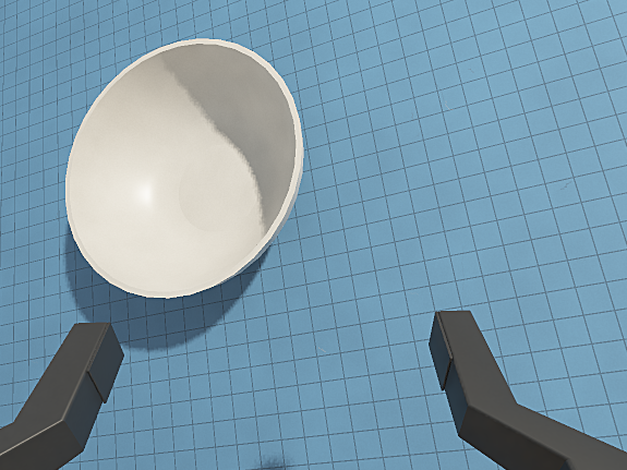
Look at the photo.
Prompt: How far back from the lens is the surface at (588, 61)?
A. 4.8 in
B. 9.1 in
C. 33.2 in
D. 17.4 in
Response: B

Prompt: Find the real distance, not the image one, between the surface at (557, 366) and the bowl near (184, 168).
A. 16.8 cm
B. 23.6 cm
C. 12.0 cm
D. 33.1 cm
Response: B

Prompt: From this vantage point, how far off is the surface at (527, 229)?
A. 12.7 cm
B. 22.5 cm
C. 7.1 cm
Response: B

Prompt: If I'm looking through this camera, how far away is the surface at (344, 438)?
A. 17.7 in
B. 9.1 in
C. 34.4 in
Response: B

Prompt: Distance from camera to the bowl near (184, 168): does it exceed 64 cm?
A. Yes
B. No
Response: B

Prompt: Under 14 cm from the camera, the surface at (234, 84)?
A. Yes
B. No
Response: B

